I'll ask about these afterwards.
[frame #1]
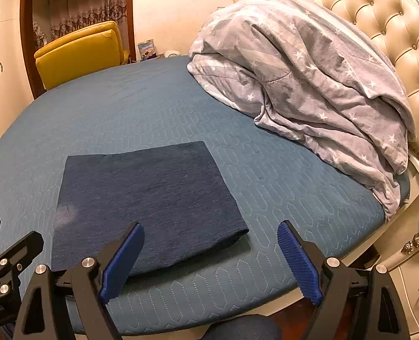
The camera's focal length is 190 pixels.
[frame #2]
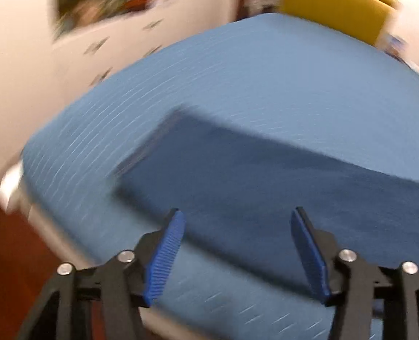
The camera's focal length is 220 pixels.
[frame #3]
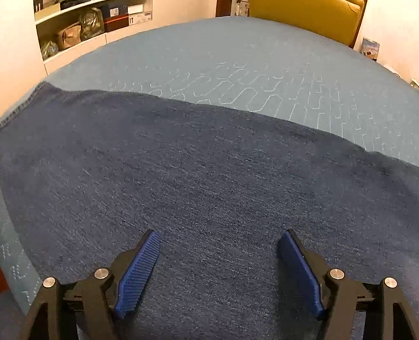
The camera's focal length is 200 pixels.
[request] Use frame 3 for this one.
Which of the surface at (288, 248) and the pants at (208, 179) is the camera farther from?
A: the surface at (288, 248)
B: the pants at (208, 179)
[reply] B
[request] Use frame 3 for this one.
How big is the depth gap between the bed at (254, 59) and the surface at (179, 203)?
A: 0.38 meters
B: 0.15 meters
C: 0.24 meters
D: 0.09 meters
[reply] C
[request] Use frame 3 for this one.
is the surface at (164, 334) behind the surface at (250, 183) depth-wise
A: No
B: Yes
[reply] A
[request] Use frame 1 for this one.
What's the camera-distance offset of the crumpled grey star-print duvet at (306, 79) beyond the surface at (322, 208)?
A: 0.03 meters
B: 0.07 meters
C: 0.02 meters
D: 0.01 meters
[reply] B
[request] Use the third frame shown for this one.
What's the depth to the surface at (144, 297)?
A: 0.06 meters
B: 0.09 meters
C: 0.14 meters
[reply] B
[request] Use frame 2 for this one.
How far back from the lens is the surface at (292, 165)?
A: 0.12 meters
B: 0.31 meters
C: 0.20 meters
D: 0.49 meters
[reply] B
